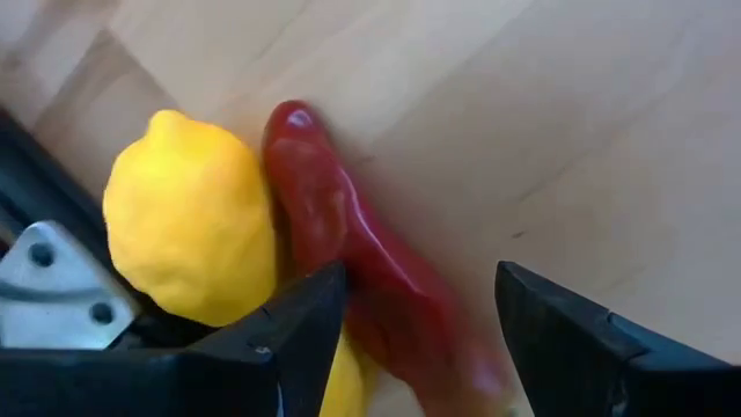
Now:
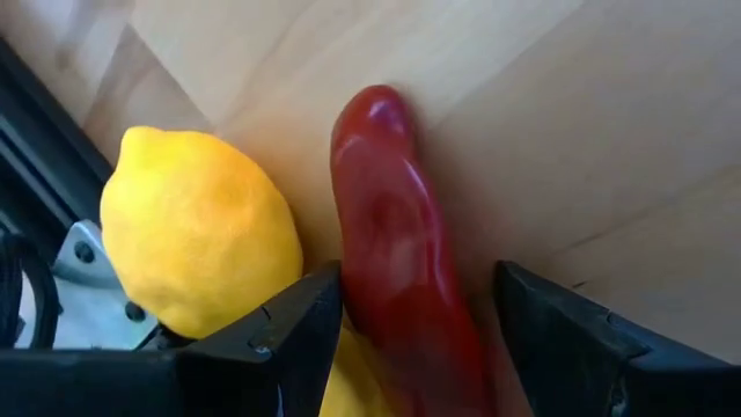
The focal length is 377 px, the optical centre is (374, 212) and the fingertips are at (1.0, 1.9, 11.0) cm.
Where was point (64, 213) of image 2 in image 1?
[10, 218]
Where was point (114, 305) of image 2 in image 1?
[72, 312]
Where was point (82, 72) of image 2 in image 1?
[39, 73]
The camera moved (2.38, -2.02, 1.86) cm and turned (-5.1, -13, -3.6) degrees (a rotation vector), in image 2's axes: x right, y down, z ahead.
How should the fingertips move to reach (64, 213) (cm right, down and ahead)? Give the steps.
In image 1: (10, 218)
Lens distortion: small
Corrected for the turn = (10, 218) rotated by (5.1, 13, 3.6) degrees = (148, 169)
Disparity in x = 148 - 64 = 84 px
Pixels from centre = 148 - 374 = -226 px
Depth = (focal length · move right - pixels from centre · move ahead) / disparity = (377 · 2.38 - (-226) · 1.86) / 84 = (897.26 - (-420.36)) / 84 = 1317.62 / 84 = 15.7 cm
Right of the camera ≈ -13.1 cm
Down from the camera ≈ 0.1 cm
Offset = (right, down, depth) - fingertips = (-13.1, 0.1, 15.7) - (1.0, 1.9, 11.0) = (-14.1, -1.8, 4.7) cm
Is that point where the fingertips would close? no
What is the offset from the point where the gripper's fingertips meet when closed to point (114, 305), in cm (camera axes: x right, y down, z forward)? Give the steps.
In image 1: (72, 312)
Lens distortion: small
Corrected for the turn = (72, 312) rotated by (5.1, 13, 3.6) degrees = (192, 252)
Disparity in x = 192 - 114 = 78 px
Pixels from centre = 192 - 374 = -182 px
Depth = (focal length · move right - pixels from centre · move ahead) / disparity = (377 · 2.38 - (-182) · 1.86) / 78 = (897.26 - (-338.52)) / 78 = 1235.78 / 78 = 15.8 cm
Right of the camera ≈ -11.0 cm
Down from the camera ≈ 4.0 cm
Offset = (right, down, depth) - fingertips = (-11.0, 4.0, 15.8) - (1.0, 1.9, 11.0) = (-12.0, 2.1, 4.8) cm
Is that point where the fingertips would close? no
